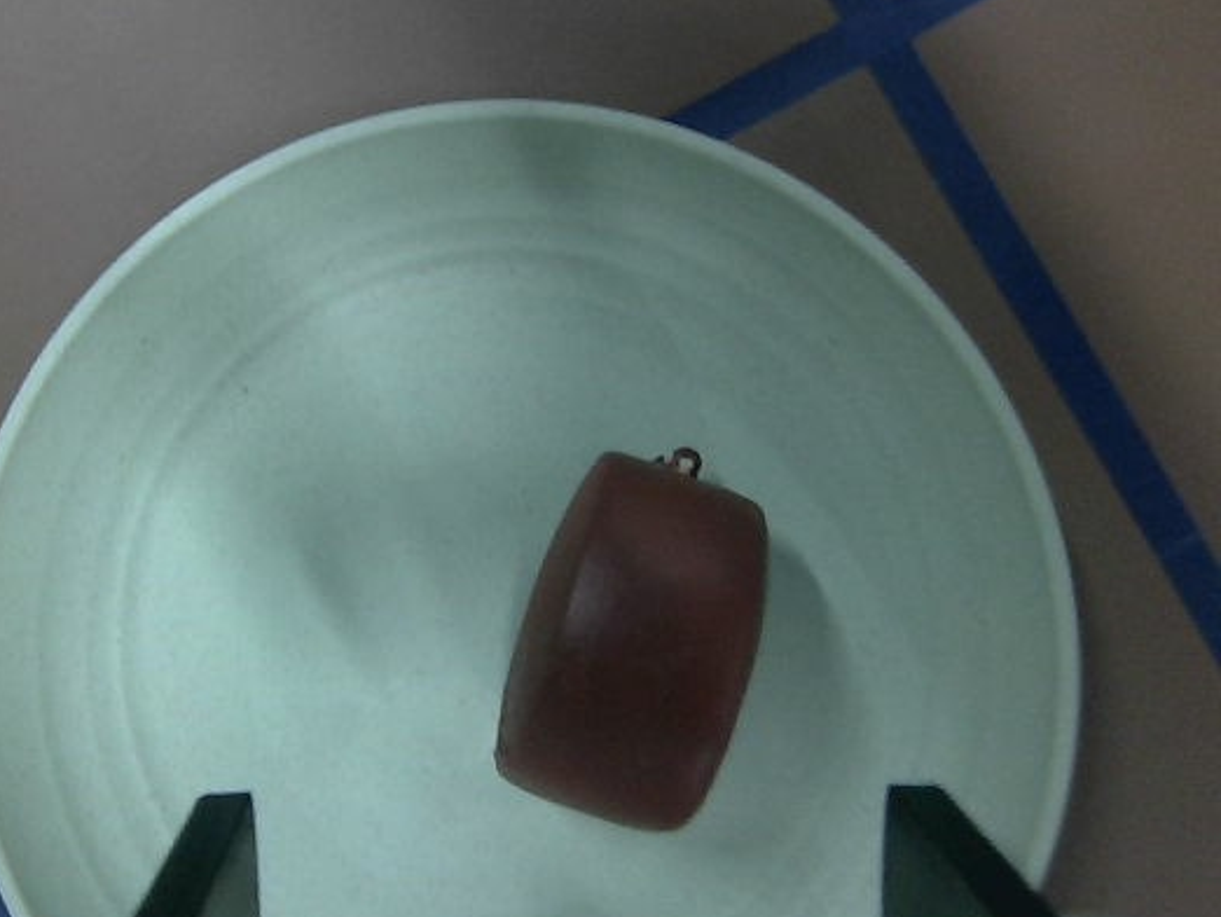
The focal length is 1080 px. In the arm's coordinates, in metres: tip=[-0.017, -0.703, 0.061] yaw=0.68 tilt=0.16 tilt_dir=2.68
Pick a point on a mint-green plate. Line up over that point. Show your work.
Mint-green plate: pixel (293, 452)
Spot straight below the gripper: (561, 782)
Offset right in the image ≈ -0.052 m
Offset up in the image ≈ 0.056 m
Image right, in the arm's axes = (cos(yaw), sin(yaw)) = (cos(0.68), sin(0.68)) = (0.778, 0.629)
Image up, in the arm's axes = (-sin(yaw), cos(yaw)) = (-0.629, 0.778)
Move = offset right × image right + offset up × image up = -0.052 × (0.778, 0.629) + 0.056 × (-0.629, 0.778) = (-0.076, 0.011) m
New position = tip + move = (-0.017, -0.703) + (-0.076, 0.011) = (-0.093, -0.692) m
Distance to move = √((-0.076)² + 0.011²) = 0.077 m
Lined up to begin with (within 0.02 m)? 0.077 ≥ 0.02, so no
